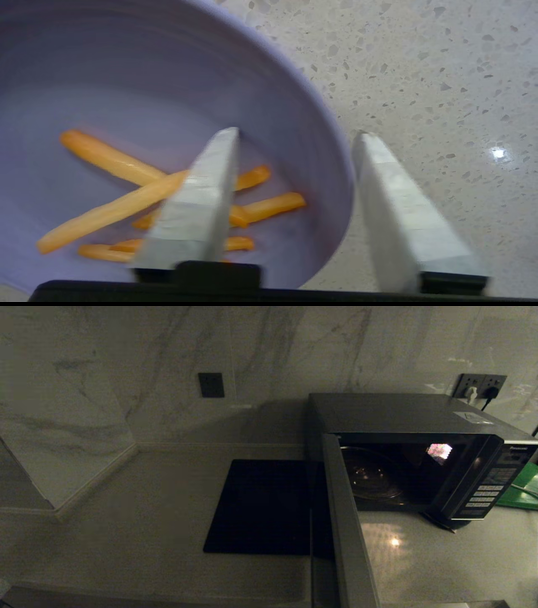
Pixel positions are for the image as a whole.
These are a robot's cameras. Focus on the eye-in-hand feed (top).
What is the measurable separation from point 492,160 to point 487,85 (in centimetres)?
5.0

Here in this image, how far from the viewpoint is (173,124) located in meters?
0.123

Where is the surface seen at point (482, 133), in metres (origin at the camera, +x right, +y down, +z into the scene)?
(0.108, -0.009, 0.136)

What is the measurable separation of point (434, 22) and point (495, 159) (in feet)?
0.296

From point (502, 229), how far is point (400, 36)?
6.33 inches

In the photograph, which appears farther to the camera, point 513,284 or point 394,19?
point 513,284

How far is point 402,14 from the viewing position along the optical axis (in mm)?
103

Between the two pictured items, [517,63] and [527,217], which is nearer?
[517,63]

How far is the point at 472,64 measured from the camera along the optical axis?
4.54 inches

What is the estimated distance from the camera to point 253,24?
10.4cm

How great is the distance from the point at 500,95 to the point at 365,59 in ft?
0.227

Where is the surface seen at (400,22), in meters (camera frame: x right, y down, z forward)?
(0.051, -0.050, 0.105)

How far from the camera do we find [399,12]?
0.338ft

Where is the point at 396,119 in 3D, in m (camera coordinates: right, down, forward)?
(0.060, -0.016, 0.130)

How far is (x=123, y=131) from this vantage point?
0.412 ft

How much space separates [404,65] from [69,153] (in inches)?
6.34

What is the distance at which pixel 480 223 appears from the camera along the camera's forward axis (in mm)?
178

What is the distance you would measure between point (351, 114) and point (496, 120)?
0.073 m

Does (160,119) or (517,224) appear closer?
(160,119)

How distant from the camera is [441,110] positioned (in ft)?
0.419

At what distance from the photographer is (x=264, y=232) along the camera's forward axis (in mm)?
152
